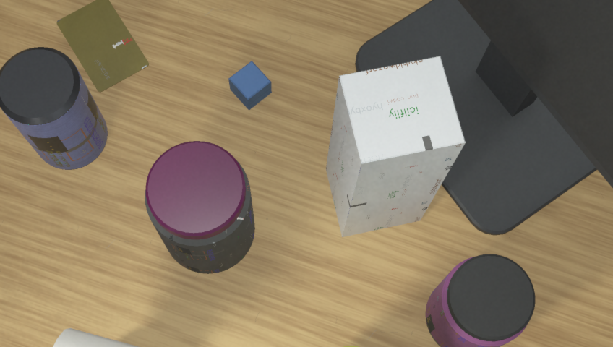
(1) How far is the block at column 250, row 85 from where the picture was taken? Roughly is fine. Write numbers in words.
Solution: Eighty centimetres
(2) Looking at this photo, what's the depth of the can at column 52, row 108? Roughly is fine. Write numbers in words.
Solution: Sixty-eight centimetres
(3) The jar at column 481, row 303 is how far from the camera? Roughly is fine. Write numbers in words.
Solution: Sixty-six centimetres
